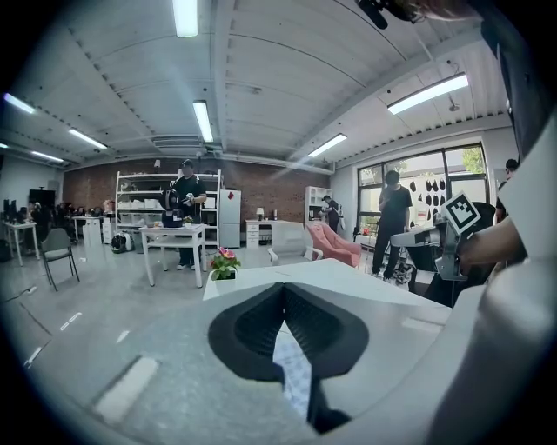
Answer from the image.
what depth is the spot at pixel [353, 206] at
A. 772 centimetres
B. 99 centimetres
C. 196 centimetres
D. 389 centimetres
D

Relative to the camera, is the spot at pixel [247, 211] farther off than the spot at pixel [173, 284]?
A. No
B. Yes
B

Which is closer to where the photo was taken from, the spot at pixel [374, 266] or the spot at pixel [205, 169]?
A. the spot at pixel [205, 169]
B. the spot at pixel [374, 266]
B

